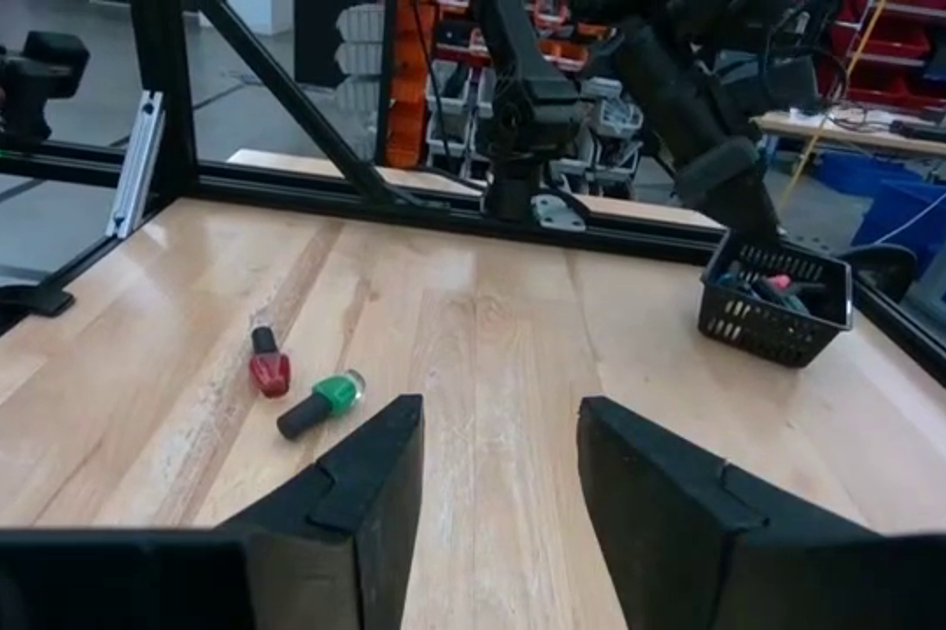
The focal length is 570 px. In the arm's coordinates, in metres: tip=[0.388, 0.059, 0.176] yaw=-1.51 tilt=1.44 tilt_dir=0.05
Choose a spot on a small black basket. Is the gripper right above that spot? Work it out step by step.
Small black basket: pixel (773, 331)
Where the gripper would land: below the picture
Offset right in the picture ~ 0.264 m
Offset up in the picture ~ 0.309 m
Picture right, in the arm's axes = (cos(yaw), sin(yaw)) = (cos(-1.51), sin(-1.51)) = (0.061, -0.998)
Picture up, in the arm's axes = (-sin(yaw), cos(yaw)) = (0.998, 0.061)
Move = offset right * picture right + offset up * picture up = 0.264 * (0.061, -0.998) + 0.309 * (0.998, 0.061) = (0.324, -0.245) m
New position = tip + move = (0.388, 0.059) + (0.324, -0.245) = (0.712, -0.186) m
Length of the move = sqrt(0.324**2 + (-0.245)**2) = 0.406 m
Lined up (within 0.02 m)? 0.406 >= 0.02, so no
